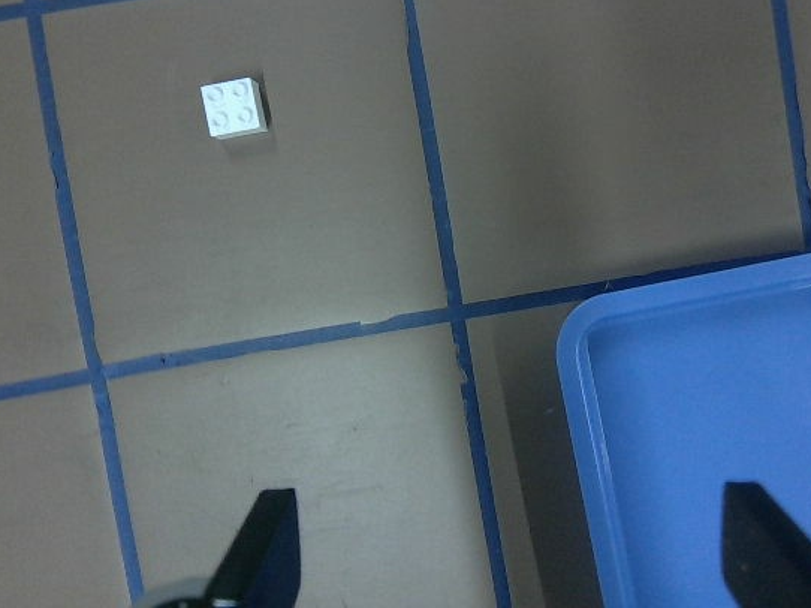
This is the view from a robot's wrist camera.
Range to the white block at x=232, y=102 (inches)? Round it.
The depth is 17in.

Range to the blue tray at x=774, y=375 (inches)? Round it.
The depth is 18in.

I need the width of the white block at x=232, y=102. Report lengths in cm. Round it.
3cm wide.

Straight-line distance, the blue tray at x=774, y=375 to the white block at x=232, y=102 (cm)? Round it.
roughly 39cm

